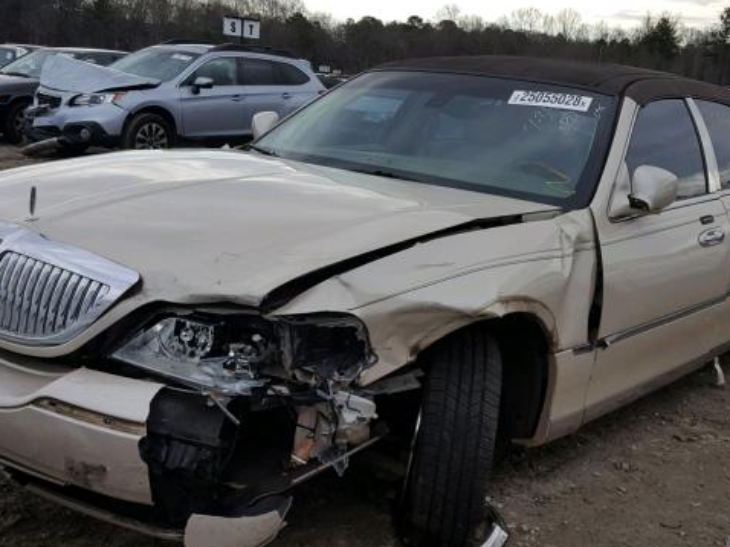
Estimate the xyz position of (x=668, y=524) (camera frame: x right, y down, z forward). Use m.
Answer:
(1.12, 0.93, 3.45)

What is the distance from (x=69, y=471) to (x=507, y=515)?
1.65 meters

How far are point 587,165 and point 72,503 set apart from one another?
2281mm

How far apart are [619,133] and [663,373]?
3.56ft

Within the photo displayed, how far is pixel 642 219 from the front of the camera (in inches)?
147

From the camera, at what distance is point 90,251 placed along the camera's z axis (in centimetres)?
271

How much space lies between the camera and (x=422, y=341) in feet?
8.92

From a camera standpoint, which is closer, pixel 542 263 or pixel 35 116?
pixel 542 263

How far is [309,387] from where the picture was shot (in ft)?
8.41

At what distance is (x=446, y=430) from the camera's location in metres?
2.86

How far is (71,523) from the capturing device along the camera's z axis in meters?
3.14

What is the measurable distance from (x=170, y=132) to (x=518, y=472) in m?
9.46

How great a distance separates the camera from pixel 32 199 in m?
3.08

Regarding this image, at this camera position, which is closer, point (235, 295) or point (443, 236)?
point (235, 295)

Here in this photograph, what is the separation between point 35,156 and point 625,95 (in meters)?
10.2

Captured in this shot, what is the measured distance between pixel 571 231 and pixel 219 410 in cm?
153

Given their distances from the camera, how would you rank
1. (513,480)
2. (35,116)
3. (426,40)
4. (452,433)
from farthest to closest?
(426,40)
(35,116)
(513,480)
(452,433)

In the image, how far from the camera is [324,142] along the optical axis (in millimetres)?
4247

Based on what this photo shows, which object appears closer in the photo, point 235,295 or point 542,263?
point 235,295

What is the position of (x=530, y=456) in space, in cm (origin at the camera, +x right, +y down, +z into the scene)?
(70, 78, 395)

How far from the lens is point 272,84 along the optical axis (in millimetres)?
13328

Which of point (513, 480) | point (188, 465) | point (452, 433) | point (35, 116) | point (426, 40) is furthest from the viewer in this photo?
point (426, 40)

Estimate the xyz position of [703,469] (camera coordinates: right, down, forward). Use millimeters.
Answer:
(1449, 840, 3984)
